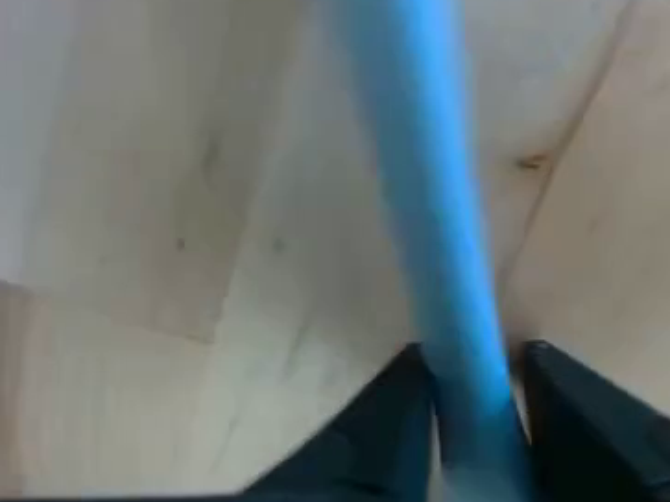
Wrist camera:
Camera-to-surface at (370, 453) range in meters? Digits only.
0.065
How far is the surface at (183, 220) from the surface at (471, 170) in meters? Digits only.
0.046
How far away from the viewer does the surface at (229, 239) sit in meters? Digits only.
0.101
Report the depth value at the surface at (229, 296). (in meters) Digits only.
0.104
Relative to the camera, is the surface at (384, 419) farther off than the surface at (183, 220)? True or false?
false
